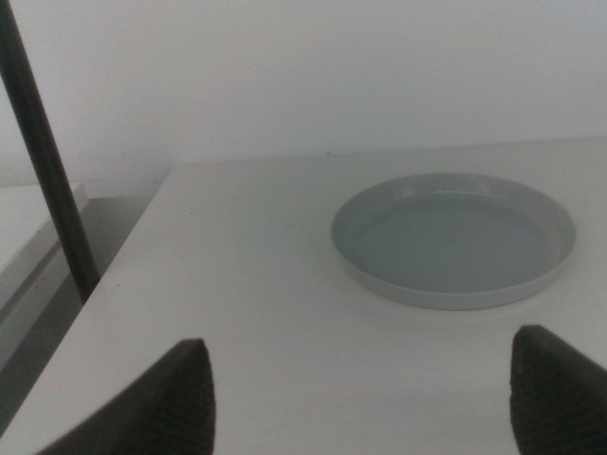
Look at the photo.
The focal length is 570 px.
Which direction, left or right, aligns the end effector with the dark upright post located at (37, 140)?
That's left.
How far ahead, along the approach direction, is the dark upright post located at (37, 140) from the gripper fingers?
About 0.291 meters, forward only.
